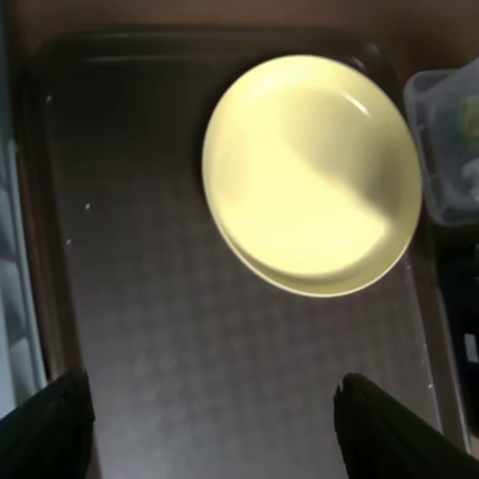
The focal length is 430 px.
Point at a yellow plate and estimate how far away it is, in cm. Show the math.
Position in the image: (312, 168)
Edge pixels: (281, 57), (341, 294)
Span in pixels = √((341 - 281)² + (294 - 57)²) = 244 px
Physical span ≈ 18.7 cm
Depth = focal length × physical span / span in pixels = 430 × 18.7 / 244 = 33.0 cm
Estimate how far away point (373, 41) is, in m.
0.376
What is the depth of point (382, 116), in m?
0.354
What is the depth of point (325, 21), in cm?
36.7
